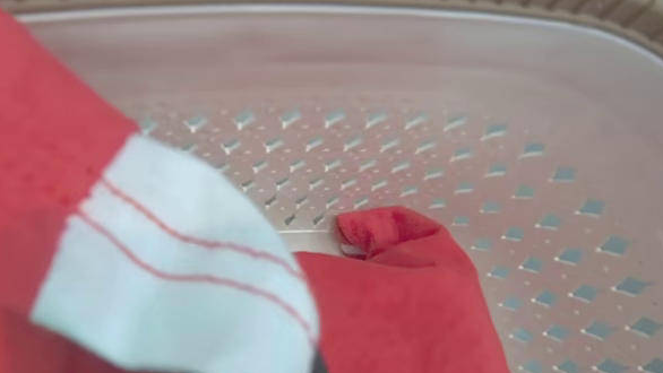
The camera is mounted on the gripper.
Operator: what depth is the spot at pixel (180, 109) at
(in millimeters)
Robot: 127 millimeters.
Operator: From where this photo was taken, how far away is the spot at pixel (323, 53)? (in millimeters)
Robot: 121 millimeters.
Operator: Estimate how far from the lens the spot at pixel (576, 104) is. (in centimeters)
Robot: 14.7 centimeters.
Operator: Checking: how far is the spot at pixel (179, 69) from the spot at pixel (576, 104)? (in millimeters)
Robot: 98 millimeters.
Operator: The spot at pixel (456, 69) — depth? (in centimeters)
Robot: 13.7 centimeters.
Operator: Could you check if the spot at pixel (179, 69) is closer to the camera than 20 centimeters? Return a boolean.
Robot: True
